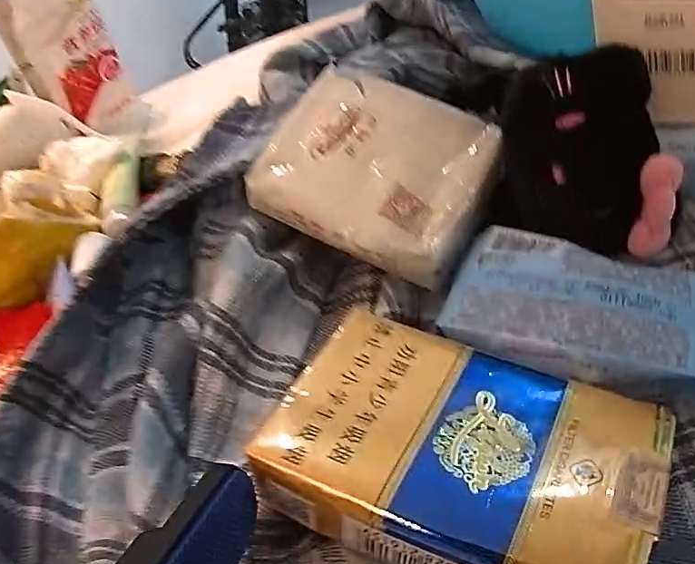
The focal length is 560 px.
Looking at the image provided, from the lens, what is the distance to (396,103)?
183 mm

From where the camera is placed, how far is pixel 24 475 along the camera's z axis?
0.147m

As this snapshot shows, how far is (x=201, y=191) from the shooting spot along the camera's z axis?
203mm

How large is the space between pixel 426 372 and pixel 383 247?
51mm

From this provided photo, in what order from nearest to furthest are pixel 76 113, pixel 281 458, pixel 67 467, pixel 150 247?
1. pixel 281 458
2. pixel 67 467
3. pixel 150 247
4. pixel 76 113

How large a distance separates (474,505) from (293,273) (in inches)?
4.25

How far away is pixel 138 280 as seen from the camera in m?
0.201

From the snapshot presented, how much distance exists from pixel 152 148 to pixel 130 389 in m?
0.238

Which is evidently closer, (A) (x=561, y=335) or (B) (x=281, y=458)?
(B) (x=281, y=458)

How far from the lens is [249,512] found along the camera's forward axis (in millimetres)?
108

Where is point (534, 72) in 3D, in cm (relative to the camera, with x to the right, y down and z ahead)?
(5.4, -6.5, 15.5)

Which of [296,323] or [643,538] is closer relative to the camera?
[643,538]

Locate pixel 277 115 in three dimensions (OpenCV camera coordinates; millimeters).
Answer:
(-33, -72, 235)

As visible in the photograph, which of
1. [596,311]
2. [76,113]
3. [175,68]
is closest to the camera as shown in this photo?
[596,311]

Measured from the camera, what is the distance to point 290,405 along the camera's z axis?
0.395ft

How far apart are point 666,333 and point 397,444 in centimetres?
7.4

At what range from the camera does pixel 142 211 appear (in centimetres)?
18.3

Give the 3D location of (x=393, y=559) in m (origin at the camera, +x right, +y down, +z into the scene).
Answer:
(0.007, 0.056, 0.103)

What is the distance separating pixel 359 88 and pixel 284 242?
60 millimetres

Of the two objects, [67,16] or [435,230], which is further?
[67,16]

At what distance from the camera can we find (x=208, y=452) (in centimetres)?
14.4

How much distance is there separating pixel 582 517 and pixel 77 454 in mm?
149

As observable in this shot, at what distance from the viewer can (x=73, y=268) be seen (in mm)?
237
